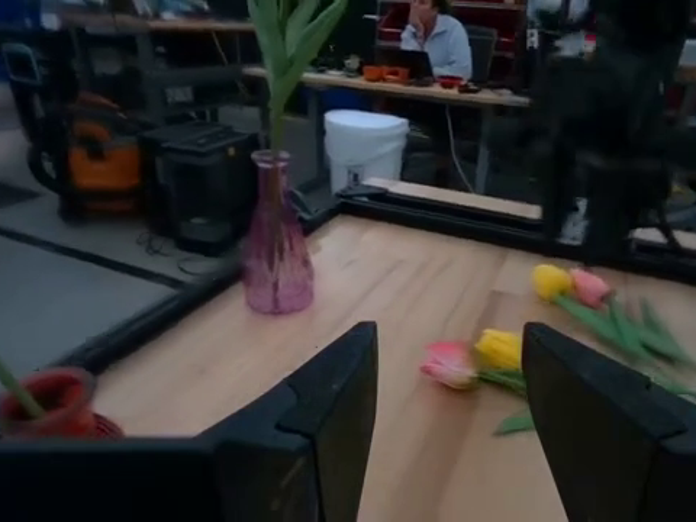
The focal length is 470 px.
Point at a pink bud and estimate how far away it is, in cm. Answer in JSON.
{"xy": [592, 289], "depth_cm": 47.5}
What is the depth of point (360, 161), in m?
2.412
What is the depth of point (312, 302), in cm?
46.6
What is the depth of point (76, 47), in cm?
292.0
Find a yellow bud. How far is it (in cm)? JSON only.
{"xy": [553, 284], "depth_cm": 48.3}
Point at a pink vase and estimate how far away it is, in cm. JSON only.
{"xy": [276, 255], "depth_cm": 42.9}
